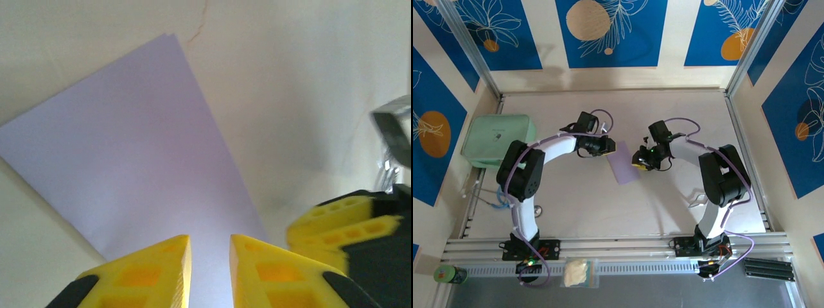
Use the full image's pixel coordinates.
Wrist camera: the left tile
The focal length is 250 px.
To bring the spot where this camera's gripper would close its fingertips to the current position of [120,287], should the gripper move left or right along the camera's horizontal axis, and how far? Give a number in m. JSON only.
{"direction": "left", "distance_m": 0.021}

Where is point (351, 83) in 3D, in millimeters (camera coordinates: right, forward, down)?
(177, 304, -85)

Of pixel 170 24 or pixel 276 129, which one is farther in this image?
pixel 276 129

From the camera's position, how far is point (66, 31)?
0.105 metres

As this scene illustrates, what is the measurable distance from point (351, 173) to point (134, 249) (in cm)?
30.6

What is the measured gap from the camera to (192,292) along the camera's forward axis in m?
0.169

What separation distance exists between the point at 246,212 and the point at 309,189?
9.8 centimetres

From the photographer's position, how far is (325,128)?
27.1 centimetres

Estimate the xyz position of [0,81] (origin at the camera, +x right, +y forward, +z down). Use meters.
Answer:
(-0.077, 0.093, -0.027)

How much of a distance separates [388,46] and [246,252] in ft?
1.457

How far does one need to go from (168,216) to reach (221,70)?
9.8 cm

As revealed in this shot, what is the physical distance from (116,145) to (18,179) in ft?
0.137

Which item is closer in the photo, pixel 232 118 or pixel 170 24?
pixel 170 24

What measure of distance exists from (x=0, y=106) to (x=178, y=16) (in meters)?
0.096

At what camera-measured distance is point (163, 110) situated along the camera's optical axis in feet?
0.458

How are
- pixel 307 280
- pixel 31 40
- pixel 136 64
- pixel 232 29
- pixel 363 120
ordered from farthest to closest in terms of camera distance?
pixel 363 120 > pixel 232 29 > pixel 136 64 > pixel 31 40 > pixel 307 280

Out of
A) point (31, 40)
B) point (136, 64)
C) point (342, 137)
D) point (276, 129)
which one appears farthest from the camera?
point (342, 137)

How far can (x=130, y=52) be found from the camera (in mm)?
124

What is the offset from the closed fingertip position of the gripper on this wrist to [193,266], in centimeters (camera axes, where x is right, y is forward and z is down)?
(-0.9, 7.4, 4.0)

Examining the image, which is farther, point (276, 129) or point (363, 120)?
point (363, 120)

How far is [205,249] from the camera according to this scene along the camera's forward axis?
17.2 centimetres

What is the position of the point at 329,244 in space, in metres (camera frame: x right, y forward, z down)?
(0.073, 0.147, 0.054)

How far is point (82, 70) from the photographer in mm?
111

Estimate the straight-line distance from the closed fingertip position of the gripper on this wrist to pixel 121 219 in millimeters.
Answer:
58

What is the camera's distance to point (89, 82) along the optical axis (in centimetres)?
11.3

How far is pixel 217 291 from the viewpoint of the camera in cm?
18.4

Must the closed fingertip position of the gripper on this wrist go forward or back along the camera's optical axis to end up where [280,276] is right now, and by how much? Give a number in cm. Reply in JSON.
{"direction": "back", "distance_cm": 2.2}
